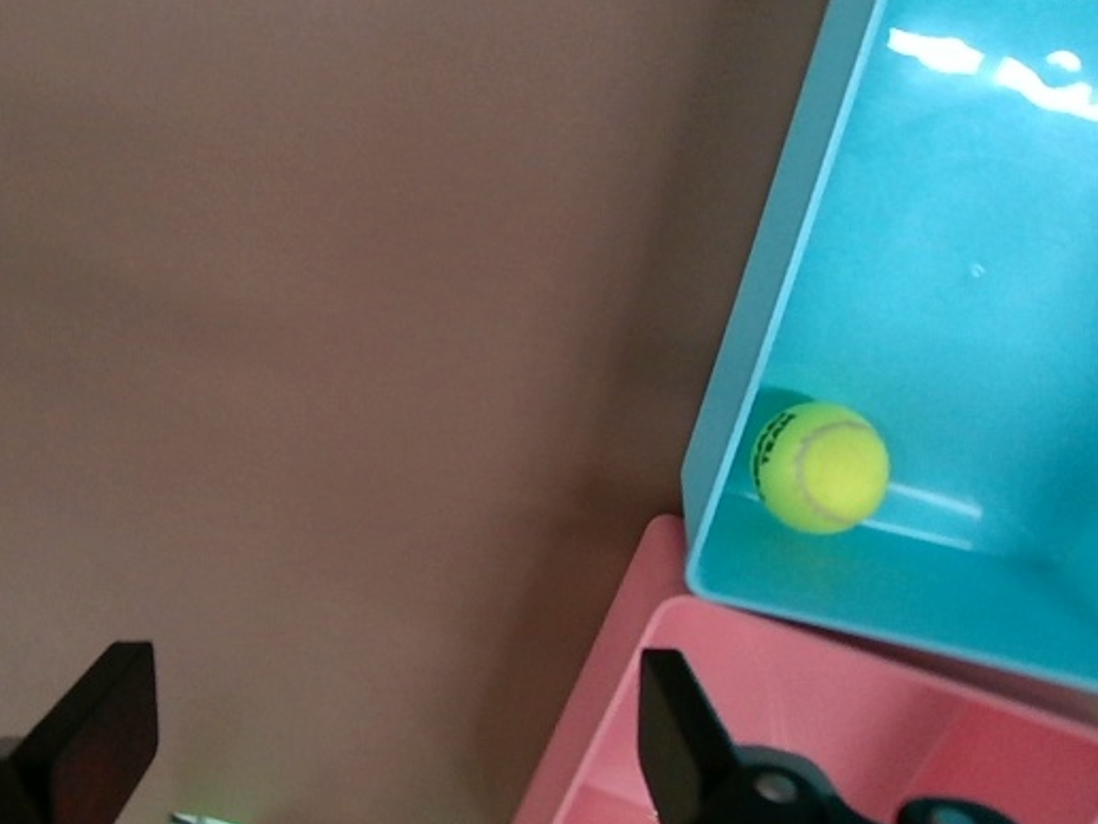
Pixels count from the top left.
Give me the width of the yellow-green tennis ball, please. A rough figure will do.

Close to 7cm.

